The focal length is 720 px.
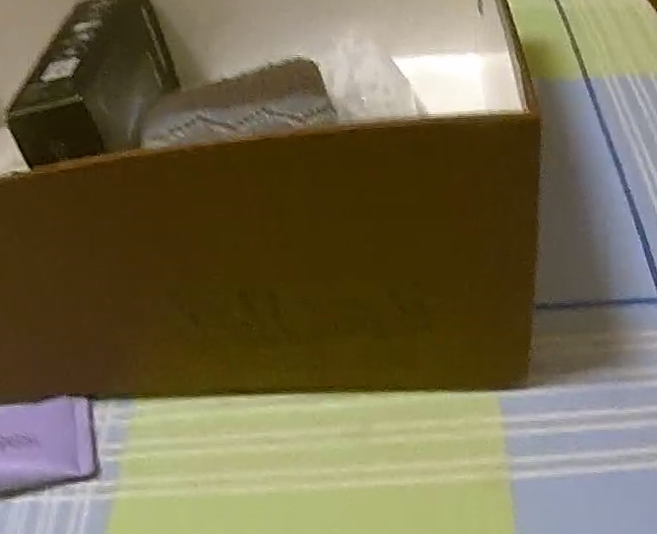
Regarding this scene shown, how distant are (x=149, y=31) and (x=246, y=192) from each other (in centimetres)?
24.9

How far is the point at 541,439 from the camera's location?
0.830 feet

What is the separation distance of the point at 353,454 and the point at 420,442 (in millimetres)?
25

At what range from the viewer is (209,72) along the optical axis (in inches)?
17.98

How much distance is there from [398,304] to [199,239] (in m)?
0.068

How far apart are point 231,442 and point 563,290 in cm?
15.0

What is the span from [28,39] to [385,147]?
0.343 metres

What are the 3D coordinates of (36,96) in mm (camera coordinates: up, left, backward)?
(88, 139, -336)

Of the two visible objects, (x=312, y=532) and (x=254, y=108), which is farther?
(x=254, y=108)

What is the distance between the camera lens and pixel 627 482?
0.234m

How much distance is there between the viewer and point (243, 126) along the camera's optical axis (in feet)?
1.105

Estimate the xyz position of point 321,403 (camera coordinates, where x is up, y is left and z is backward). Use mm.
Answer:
(-52, 3, -280)

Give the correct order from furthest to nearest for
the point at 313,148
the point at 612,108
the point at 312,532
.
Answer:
the point at 612,108 > the point at 312,532 > the point at 313,148

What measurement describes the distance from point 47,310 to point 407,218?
136 mm

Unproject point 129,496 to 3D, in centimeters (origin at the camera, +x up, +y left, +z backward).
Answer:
(-8.6, 7.6, -26.4)

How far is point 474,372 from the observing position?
0.265m

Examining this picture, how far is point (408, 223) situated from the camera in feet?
0.708

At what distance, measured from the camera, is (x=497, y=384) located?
0.879ft

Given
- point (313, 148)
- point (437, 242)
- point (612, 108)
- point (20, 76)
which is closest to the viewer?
point (313, 148)

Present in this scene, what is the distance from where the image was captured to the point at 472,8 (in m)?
0.411

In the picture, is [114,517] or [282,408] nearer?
[114,517]

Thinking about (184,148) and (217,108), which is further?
(217,108)

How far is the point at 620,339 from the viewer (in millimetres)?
279
